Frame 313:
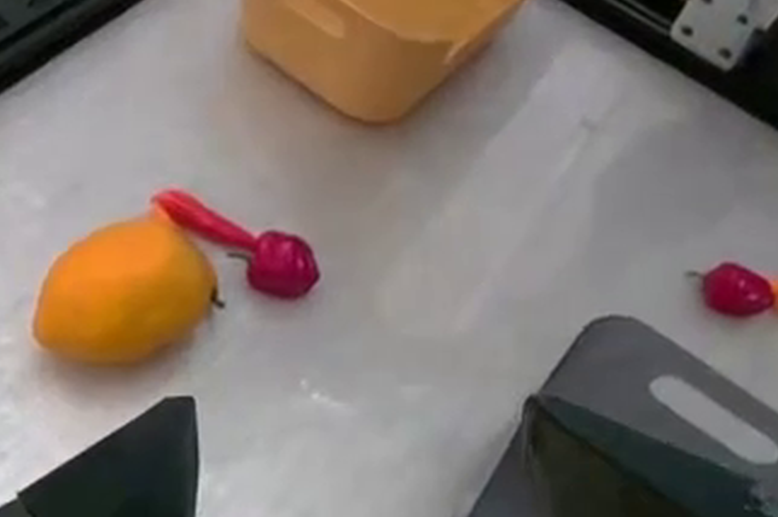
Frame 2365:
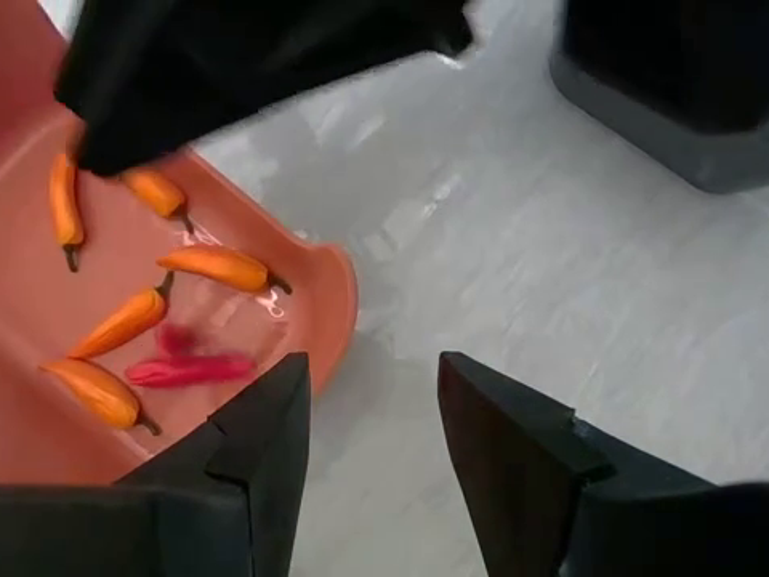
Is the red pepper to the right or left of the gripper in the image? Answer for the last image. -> left
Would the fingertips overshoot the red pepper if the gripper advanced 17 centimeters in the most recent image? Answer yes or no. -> yes
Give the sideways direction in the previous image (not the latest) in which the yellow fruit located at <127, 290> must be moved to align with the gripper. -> right
